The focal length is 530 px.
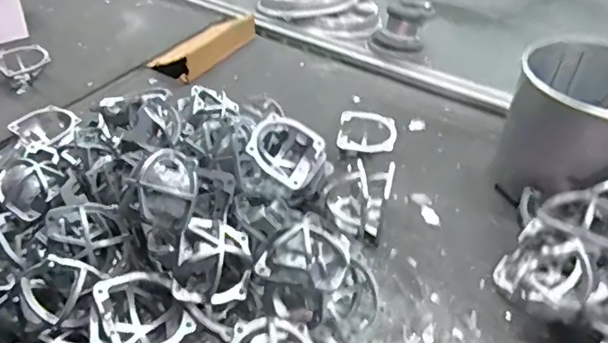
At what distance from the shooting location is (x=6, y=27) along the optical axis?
3.041 feet

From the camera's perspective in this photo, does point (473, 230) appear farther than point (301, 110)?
No

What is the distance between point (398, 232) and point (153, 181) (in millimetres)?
323

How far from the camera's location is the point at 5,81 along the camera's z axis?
836 millimetres

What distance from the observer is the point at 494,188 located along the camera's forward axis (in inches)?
29.71

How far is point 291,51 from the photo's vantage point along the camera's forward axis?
1.021 metres

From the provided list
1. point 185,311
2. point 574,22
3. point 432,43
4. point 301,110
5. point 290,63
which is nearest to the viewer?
point 185,311

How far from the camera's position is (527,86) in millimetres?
671

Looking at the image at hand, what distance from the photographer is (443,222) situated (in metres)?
0.702

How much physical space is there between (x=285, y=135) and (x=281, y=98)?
0.243 m

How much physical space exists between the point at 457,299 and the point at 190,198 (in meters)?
0.315

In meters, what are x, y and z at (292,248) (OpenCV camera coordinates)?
(-0.012, 0.071, 0.495)

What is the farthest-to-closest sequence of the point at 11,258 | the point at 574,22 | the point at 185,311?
the point at 574,22 → the point at 11,258 → the point at 185,311

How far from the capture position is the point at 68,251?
19.78 inches

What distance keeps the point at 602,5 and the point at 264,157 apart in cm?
106.2

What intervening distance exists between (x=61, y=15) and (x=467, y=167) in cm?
82.4

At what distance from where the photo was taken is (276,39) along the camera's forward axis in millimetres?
1051

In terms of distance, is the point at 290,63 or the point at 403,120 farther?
the point at 290,63

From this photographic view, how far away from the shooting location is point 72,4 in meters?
1.072

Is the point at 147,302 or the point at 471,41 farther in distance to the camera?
the point at 471,41

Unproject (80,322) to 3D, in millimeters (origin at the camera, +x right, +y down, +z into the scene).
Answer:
(-212, 143, 486)

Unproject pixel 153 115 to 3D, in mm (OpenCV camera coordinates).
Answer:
(-171, -63, 583)

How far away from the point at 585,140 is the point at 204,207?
44.5cm
